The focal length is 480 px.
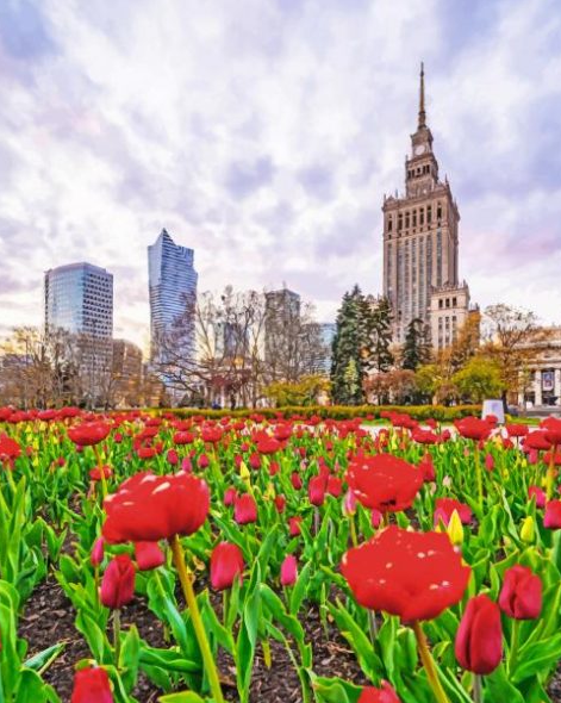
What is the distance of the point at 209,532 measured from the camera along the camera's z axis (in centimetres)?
256

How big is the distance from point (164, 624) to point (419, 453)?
364 centimetres

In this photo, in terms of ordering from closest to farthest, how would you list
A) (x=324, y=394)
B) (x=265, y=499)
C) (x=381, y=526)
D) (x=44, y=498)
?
(x=381, y=526) < (x=265, y=499) < (x=44, y=498) < (x=324, y=394)

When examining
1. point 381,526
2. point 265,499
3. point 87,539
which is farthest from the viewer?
point 265,499

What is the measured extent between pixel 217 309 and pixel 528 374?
67.2 feet

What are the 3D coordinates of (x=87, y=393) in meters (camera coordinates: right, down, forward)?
(-13.16, 2.87, 32.83)

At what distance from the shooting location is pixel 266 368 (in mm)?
29982

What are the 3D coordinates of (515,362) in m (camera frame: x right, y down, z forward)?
(14.34, 0.68, 29.41)

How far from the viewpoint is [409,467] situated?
1.46 m

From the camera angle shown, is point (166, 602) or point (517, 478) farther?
point (517, 478)

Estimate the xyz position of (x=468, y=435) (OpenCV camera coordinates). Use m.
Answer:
(1.11, 0.50, 2.85)

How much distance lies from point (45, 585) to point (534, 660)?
226 cm

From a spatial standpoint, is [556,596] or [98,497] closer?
[556,596]

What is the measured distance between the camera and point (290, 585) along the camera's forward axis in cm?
203

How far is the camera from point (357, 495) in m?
1.44

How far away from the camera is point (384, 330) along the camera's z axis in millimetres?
40700

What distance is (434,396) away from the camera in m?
36.4

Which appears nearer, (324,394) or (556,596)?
(556,596)

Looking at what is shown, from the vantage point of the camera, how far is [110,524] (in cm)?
93

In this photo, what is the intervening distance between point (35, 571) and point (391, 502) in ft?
5.70

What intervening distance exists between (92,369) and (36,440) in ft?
97.7

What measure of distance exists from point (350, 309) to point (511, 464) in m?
32.5

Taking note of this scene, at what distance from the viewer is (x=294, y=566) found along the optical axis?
1.83 meters
